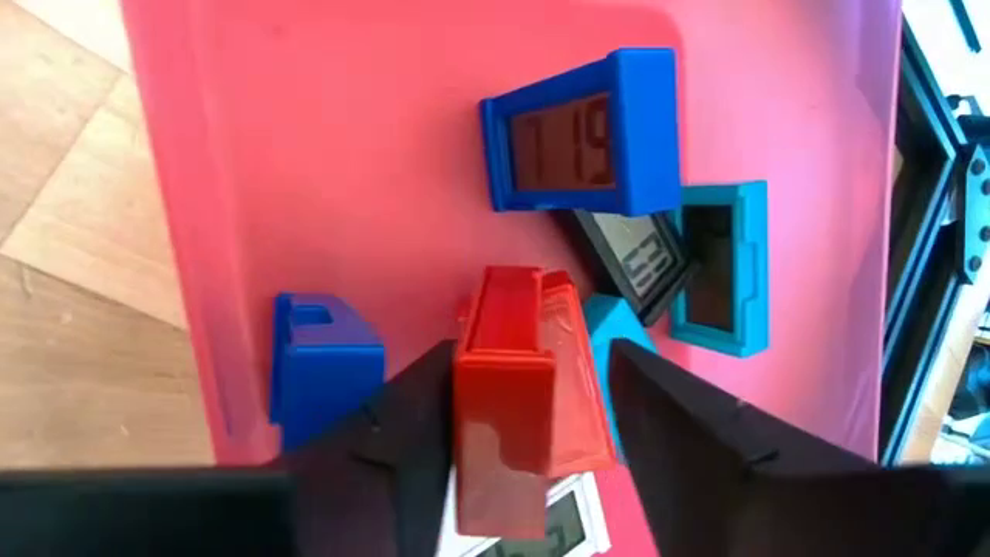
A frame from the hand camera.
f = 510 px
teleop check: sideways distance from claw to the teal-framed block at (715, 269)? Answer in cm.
7.0 centimeters right
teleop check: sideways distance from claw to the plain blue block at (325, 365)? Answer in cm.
3.7 centimeters left
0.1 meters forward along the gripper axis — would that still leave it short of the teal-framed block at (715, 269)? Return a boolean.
False
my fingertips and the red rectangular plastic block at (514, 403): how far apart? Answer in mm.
25 millimeters
